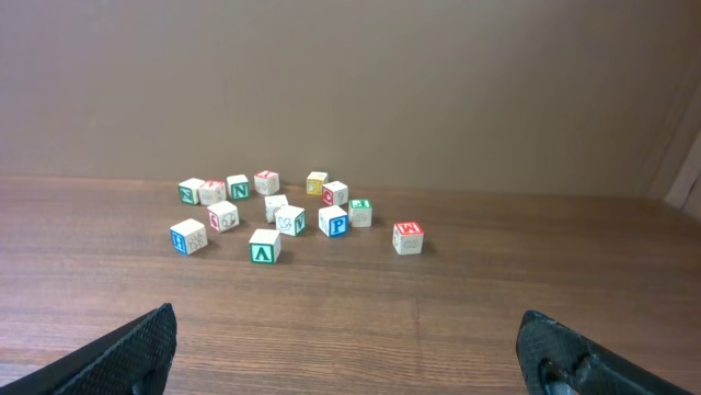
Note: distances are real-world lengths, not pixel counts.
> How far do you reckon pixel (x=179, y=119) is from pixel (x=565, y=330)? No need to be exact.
25 in
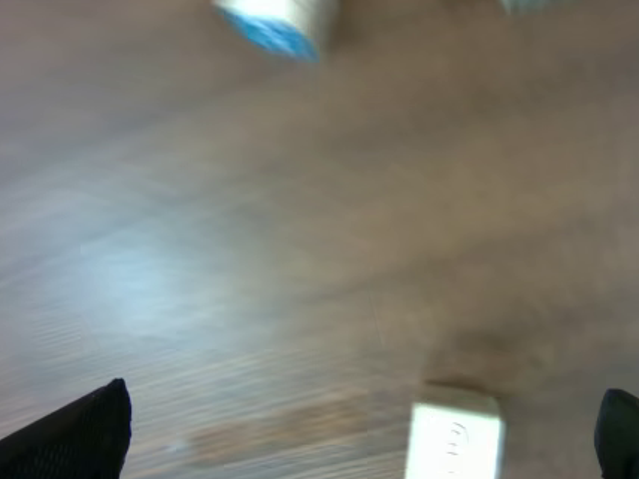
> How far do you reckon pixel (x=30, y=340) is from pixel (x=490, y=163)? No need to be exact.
9 in
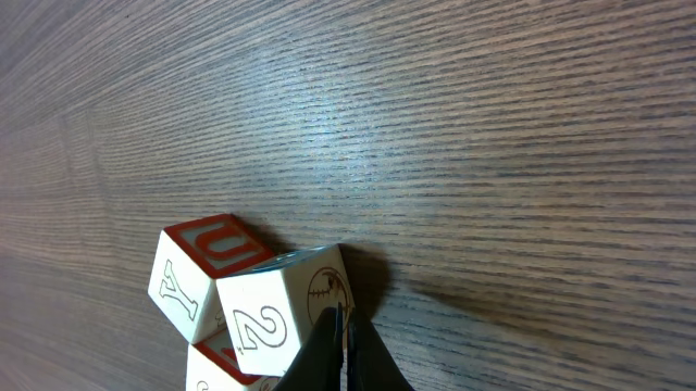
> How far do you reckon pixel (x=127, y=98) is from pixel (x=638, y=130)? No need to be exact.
8 in
